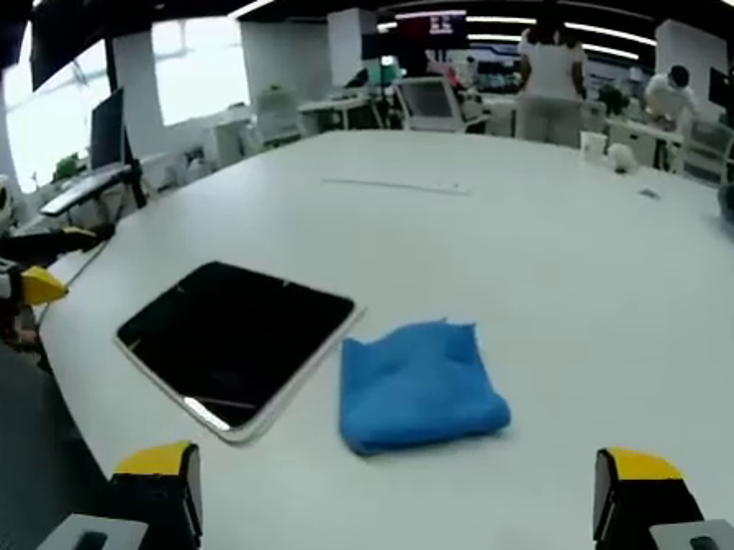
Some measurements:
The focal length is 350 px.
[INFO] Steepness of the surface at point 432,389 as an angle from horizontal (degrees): 5 deg
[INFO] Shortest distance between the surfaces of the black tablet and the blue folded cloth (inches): 1 inch
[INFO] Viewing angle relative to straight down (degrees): 58 deg
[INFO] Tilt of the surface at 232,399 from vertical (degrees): 89 deg
